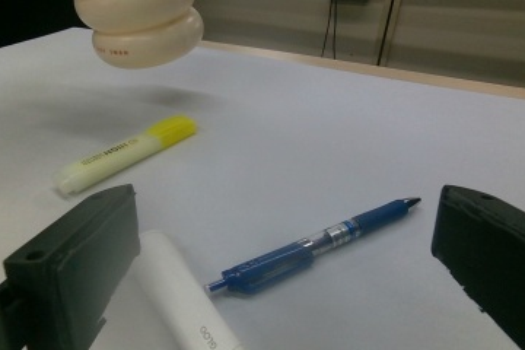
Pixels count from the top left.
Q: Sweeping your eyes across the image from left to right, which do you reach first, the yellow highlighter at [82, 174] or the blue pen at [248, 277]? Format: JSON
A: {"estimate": "the yellow highlighter"}
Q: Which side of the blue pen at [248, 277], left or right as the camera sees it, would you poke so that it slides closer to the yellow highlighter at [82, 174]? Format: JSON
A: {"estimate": "right"}
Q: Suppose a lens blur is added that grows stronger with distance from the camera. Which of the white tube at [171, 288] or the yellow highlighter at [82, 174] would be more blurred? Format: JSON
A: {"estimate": "the yellow highlighter"}
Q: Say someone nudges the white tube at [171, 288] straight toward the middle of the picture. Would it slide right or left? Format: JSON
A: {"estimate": "right"}
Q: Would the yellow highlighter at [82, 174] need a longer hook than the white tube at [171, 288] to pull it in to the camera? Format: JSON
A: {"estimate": "yes"}
